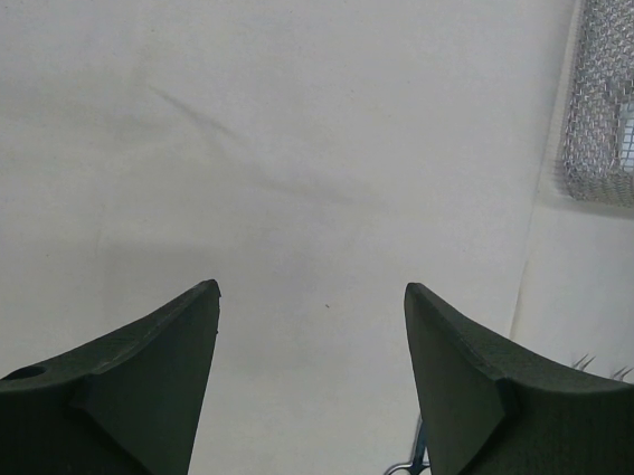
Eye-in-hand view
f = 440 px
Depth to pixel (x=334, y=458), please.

30.4 centimetres or so.

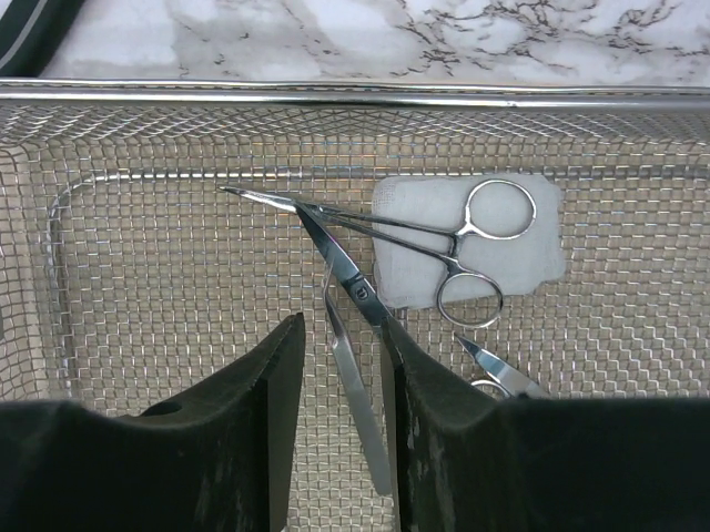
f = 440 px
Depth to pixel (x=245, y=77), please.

17.4 centimetres or so.

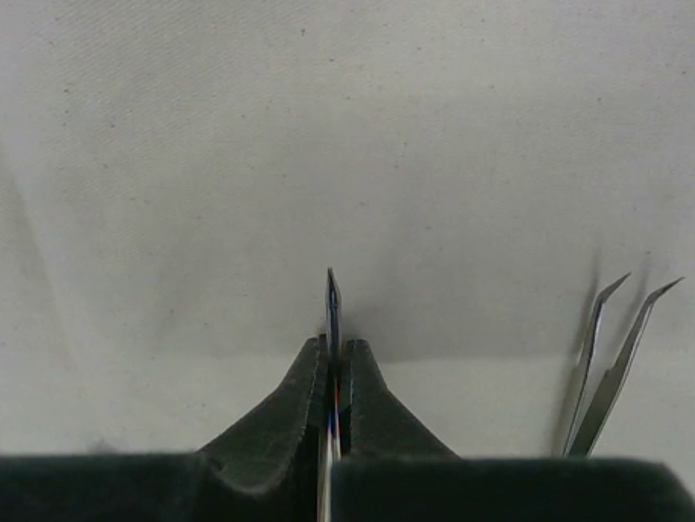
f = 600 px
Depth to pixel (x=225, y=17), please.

11.1 centimetres or so.

